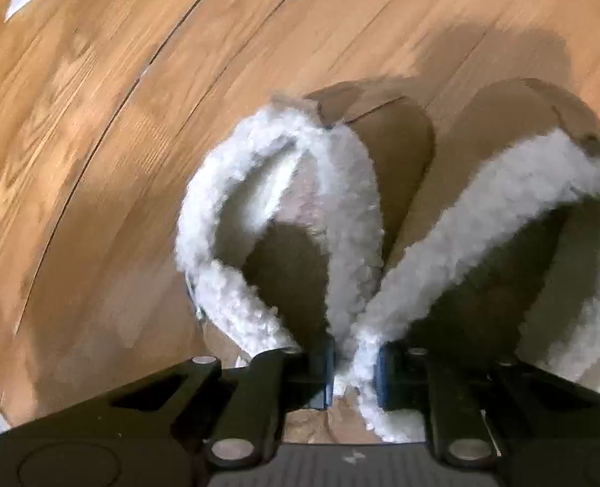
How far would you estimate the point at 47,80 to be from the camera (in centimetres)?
32.1

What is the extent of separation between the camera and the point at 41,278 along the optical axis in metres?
0.337

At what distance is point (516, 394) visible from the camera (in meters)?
0.068

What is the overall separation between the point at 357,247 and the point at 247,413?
0.238ft

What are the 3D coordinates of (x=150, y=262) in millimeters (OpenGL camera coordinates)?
(-116, -14, -300)

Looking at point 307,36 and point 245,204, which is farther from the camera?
point 307,36

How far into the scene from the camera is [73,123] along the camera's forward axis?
1.032ft

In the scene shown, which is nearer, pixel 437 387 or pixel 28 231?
pixel 437 387

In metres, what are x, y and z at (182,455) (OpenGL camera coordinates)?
(-0.020, -0.034, -0.057)

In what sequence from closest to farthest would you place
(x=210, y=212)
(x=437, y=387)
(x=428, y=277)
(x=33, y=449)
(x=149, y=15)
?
(x=33, y=449) < (x=437, y=387) < (x=428, y=277) < (x=210, y=212) < (x=149, y=15)

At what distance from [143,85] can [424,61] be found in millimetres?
216

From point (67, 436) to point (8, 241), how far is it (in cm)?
39.4

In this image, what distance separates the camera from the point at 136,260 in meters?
0.304

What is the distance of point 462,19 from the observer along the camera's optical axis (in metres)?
0.222

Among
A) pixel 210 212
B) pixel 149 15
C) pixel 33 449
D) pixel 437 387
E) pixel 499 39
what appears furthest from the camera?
pixel 149 15

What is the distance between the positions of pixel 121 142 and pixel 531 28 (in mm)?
316

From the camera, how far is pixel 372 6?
24.1 centimetres

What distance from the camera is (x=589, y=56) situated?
0.630ft

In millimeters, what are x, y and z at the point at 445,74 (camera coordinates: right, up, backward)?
(88, 106, -225)

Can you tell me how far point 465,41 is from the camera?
0.726 feet

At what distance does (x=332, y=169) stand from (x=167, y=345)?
0.225 metres

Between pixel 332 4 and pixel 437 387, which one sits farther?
pixel 332 4

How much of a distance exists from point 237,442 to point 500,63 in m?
0.251
